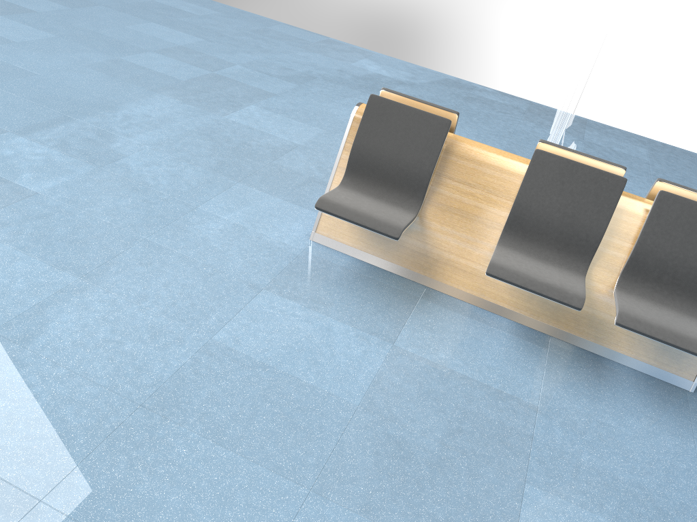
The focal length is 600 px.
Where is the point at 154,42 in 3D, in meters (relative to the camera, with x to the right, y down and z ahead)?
(-2.10, -2.37, 6.53)

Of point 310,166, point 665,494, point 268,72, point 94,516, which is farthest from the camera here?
point 268,72

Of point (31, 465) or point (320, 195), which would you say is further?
point (320, 195)

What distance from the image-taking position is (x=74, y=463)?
2.07 metres

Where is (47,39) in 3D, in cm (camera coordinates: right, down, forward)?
(-292, -215, 585)

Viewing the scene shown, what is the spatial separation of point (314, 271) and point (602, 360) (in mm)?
1648

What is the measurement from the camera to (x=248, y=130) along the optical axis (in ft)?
16.3

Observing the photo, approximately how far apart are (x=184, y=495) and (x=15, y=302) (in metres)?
1.26

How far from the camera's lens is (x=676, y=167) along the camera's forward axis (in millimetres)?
6772

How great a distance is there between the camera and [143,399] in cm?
237

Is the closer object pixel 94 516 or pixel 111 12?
pixel 94 516

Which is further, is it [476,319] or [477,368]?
[476,319]

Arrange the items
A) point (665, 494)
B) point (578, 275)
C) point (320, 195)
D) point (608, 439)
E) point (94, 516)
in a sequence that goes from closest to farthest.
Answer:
point (94, 516) → point (665, 494) → point (608, 439) → point (578, 275) → point (320, 195)

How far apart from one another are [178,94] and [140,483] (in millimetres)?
4035

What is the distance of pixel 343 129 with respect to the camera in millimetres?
5484

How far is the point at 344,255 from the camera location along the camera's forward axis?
3.62 meters

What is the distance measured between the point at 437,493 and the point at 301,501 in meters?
0.53

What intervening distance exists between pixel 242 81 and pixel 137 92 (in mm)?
1203

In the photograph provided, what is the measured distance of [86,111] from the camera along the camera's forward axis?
15.1ft

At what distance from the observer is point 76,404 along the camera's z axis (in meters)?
2.28

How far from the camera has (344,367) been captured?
9.11 ft

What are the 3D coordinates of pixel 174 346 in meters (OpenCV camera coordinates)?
(-0.77, 0.38, 2.66)

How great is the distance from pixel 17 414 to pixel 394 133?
90.2 inches
